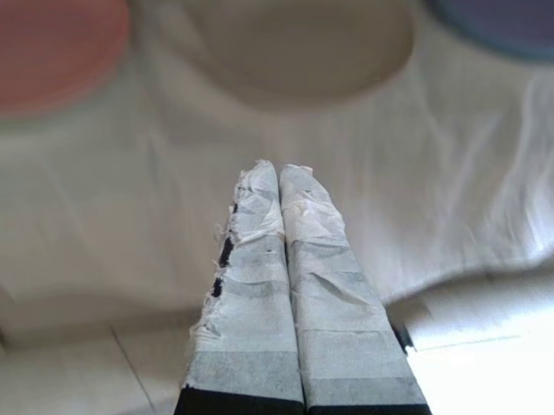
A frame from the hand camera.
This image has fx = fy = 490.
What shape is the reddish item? It looks round, though part of it is cut off by the edge of the photo.
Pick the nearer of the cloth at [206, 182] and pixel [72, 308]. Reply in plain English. Between pixel [72, 308] and the cloth at [206, 182], the nearer to the camera turns out to be the cloth at [206, 182].
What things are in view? Three plates, a pale cloth, taped gripper fingers, tiled floor
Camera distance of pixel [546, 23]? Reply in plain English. In this image, the depth of pixel [546, 23] is roughly 50.3cm.
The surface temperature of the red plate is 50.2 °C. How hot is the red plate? The red plate's surface temperature is 50.2 °C.
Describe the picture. Two gripper fingers wrapped in worn whitish tape point toward a pale cloth-covered surface with blurry red, beige and blue plates on it, and a tiled floor shows below.
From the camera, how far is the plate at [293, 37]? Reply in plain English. In camera coordinates, the plate at [293, 37] has a depth of 47.4cm.
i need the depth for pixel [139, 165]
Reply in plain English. Seen from the camera, pixel [139, 165] lies at a depth of 42.2cm.
